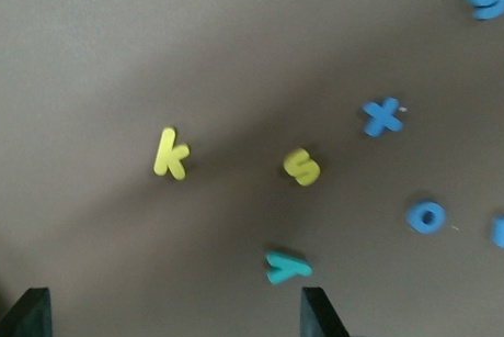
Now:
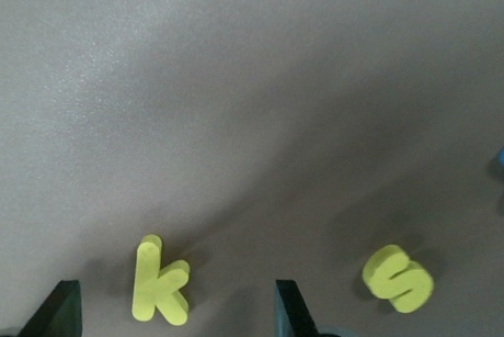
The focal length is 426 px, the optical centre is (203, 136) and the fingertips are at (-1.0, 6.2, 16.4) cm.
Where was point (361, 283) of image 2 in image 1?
[282, 168]
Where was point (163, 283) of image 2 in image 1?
[174, 153]
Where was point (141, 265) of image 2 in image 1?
[163, 141]
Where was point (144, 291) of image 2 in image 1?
[162, 156]
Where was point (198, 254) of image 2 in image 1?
[196, 142]
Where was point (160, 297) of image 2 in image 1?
[171, 161]
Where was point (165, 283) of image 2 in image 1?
[176, 153]
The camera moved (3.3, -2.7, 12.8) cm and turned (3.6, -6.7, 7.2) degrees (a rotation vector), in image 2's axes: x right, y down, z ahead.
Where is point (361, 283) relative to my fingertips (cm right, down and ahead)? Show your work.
In image 1: (282, 168)
Lens distortion: small
With the camera's turn undone = (282, 168) rotated by (-3.6, 6.7, -7.2) degrees = (341, 183)
Disparity in y = 183 - 283 = -100 px
Pixels from centre = 183 - 136 = 47 px
Depth = (focal length · move down - pixels from centre · move ahead) / disparity = (426 · (-2.7) - 47 · 12.8) / (-100) = (-1150.2 - 601.6) / (-100) = -1751.8 / (-100) = 17.5 cm
Right of the camera = (x - centre x) · depth / focal length = (361 - 203) · 17.5 / 426 = 6.5 cm
Down from the camera = (y - centre y) · depth / focal length = (283 - 136) · 17.5 / 426 = 6.0 cm
From the fingertips = (right, down, depth) - fingertips = (6.5, 6.0, 17.5) - (-1.0, 6.2, 16.4) = (7.5, -0.2, 1.1) cm
Between the fingers? no
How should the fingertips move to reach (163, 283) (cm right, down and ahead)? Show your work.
In image 1: (174, 153)
Lens distortion: small
With the camera's turn undone = (174, 153) rotated by (-3.6, 6.7, -7.2) degrees = (228, 180)
Disparity in y = 180 - 283 = -103 px
Pixels from centre = 180 - 136 = 44 px
Depth = (focal length · move down - pixels from centre · move ahead) / disparity = (426 · (-2.7) - 44 · 12.8) / (-103) = (-1150.2 - 563.2) / (-103) = -1713.4 / (-103) = 16.6 cm
Right of the camera = (x - centre x) · depth / focal length = (163 - 203) · 16.6 / 426 = -1.6 cm
Down from the camera = (y - centre y) · depth / focal length = (283 - 136) · 16.6 / 426 = 5.7 cm
From the fingertips = (right, down, depth) - fingertips = (-1.6, 5.7, 16.6) - (-1.0, 6.2, 16.4) = (-0.6, -0.5, 0.2) cm
Between the fingers? yes
